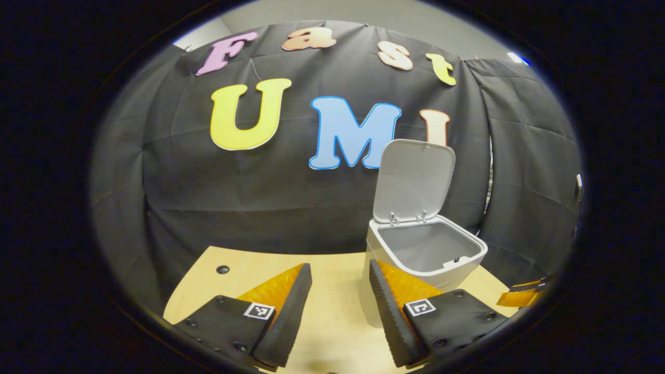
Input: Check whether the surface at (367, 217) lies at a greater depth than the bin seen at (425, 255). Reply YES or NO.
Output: YES
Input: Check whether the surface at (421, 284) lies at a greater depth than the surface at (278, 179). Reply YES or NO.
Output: NO
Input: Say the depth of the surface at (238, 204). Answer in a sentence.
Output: From the viewpoint of this photo, the surface at (238, 204) is 60.9 cm away.
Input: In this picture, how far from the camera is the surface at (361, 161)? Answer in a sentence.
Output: The depth of the surface at (361, 161) is 65.7 cm.
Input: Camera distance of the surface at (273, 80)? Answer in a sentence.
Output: The range from the camera to the surface at (273, 80) is 48.9 cm.
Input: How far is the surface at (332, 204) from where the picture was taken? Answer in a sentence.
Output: From where the picture was taken, the surface at (332, 204) is about 69.2 cm away.
